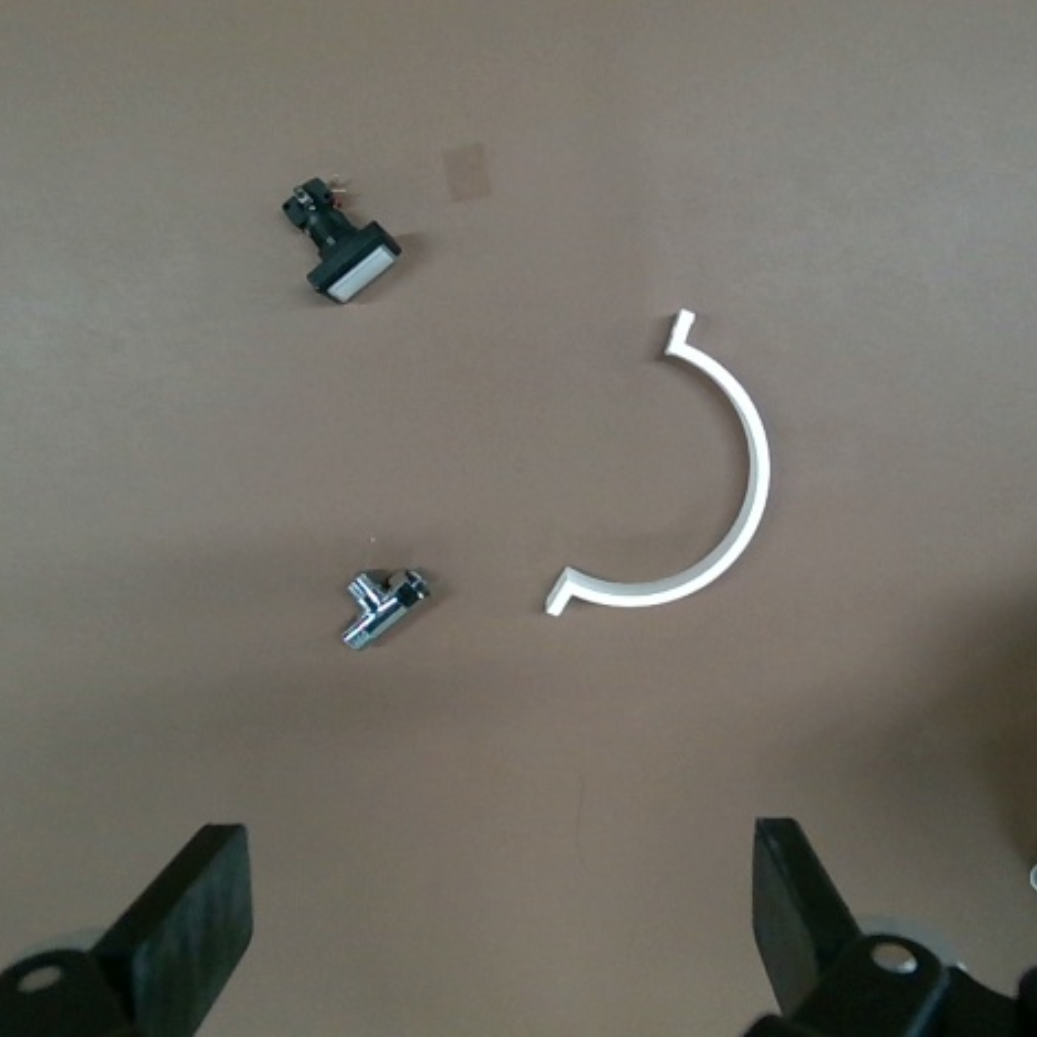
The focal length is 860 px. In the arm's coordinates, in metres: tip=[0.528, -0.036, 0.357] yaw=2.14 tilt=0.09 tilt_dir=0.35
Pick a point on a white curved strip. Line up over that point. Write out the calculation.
White curved strip: at (576, 585)
Spot straight below the gripper: (554, 516)
Gap right in the picture ≈ 0.013 m
Gap up in the picture ≈ -0.038 m
Picture right, in the arm's axes = (cos(yaw), sin(yaw)) = (cos(2.14), sin(2.14)) = (-0.539, 0.842)
Picture up, in the arm's axes = (-sin(yaw), cos(yaw)) = (-0.842, -0.539)
Move = gap right · picture right + gap up · picture up = 0.013 · (-0.539, 0.842) + (-0.038) · (-0.842, -0.539) = (0.025, 0.031) m
Target = tip + move = (0.528, -0.036) + (0.025, 0.031) = (0.553, -0.005) m
Length of the move = √(0.025² + 0.031²) = 0.040 m
Lined up already (within 0.02 m)? 0.040 ≥ 0.02, so no
